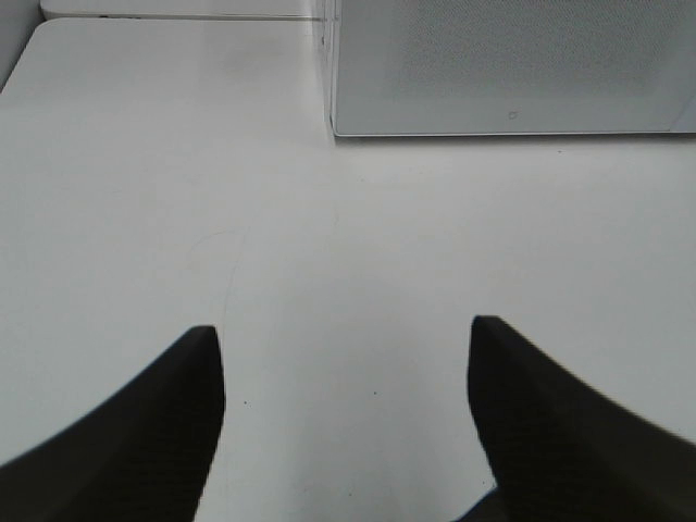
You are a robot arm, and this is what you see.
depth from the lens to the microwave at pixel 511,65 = 0.45 m
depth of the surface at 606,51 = 0.44 m
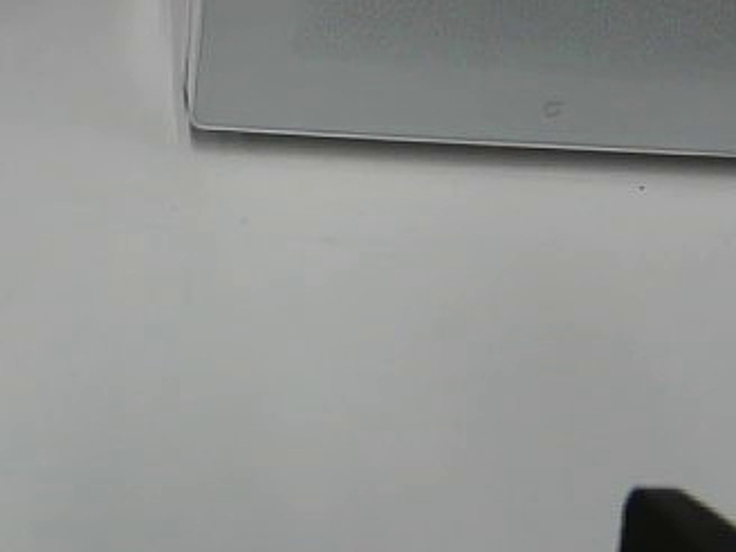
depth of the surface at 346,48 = 0.49 m
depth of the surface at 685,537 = 0.11 m
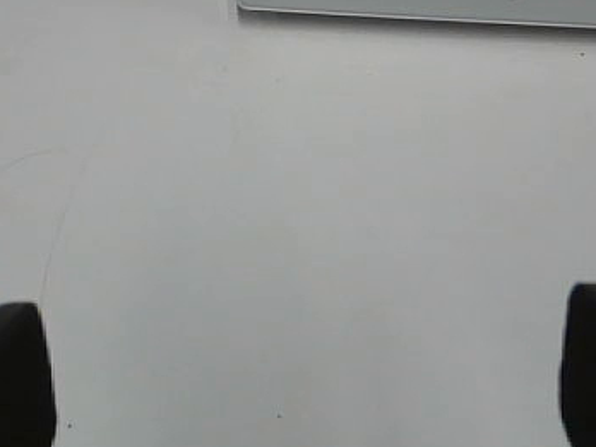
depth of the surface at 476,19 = 0.53 m
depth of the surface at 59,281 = 0.41 m
